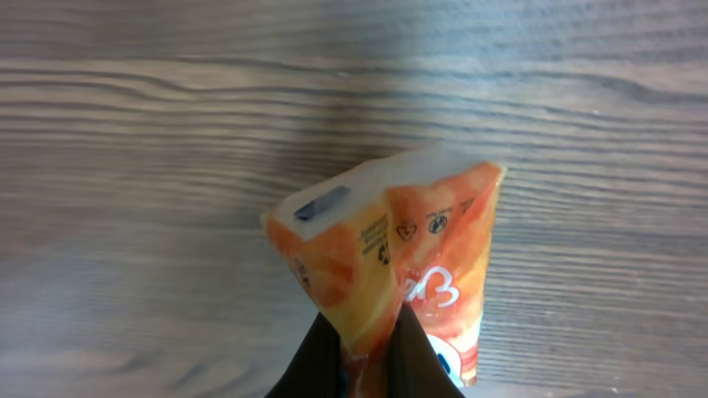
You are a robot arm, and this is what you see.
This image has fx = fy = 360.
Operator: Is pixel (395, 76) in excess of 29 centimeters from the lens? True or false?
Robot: False.
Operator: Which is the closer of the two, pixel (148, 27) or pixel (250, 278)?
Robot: pixel (148, 27)
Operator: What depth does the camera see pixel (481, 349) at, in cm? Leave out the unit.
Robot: 18.8
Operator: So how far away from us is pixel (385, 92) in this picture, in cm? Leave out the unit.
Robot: 15.7
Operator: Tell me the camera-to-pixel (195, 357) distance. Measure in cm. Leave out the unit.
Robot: 20.5
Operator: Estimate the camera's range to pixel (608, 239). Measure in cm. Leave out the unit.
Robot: 16.6
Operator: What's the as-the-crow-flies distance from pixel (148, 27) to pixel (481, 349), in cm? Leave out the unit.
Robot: 22.3
